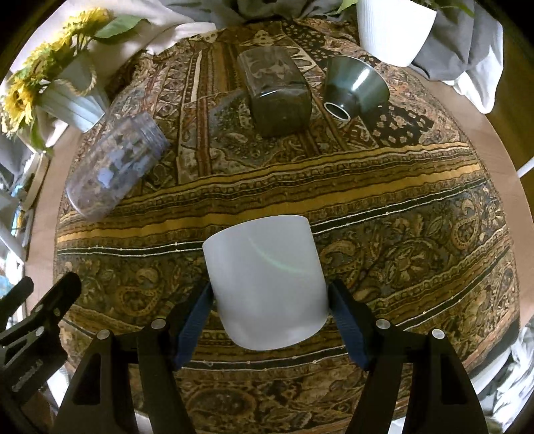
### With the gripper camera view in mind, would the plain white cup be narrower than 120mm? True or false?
true

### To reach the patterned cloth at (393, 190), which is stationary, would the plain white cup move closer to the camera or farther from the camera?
farther

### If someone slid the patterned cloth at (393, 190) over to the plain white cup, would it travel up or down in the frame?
down

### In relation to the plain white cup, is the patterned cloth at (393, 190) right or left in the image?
right

